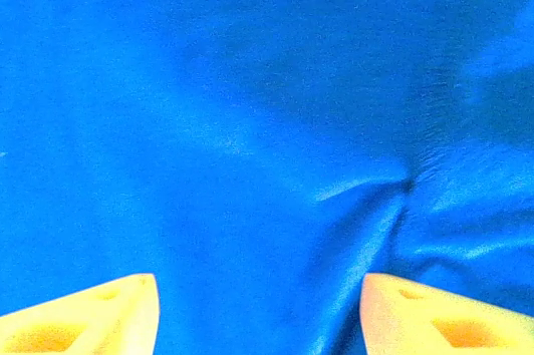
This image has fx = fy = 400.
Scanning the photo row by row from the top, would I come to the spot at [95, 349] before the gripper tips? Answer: no
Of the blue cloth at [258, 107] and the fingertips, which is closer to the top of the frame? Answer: the blue cloth at [258, 107]
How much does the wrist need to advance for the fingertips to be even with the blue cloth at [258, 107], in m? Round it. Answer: 0.08 metres
